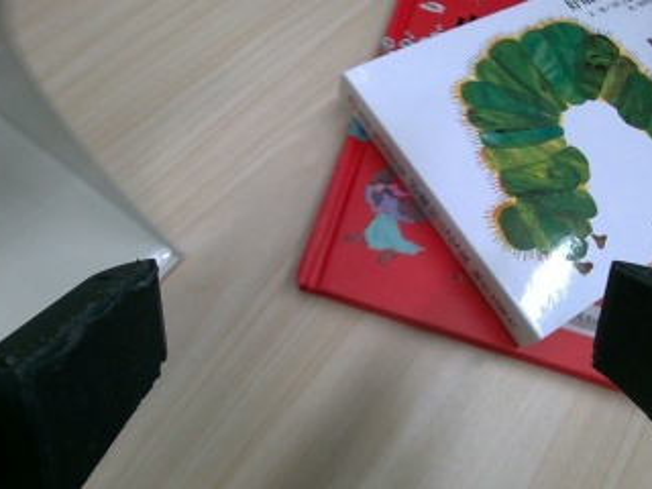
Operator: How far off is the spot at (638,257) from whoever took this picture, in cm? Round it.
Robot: 16 cm
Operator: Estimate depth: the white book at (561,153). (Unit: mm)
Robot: 174 mm
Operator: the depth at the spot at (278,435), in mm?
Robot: 152 mm
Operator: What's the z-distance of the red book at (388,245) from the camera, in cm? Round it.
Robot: 17 cm
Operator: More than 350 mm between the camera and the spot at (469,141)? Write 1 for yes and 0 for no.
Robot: 0
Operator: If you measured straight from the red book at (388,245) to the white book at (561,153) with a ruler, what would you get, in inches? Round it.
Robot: 3 in
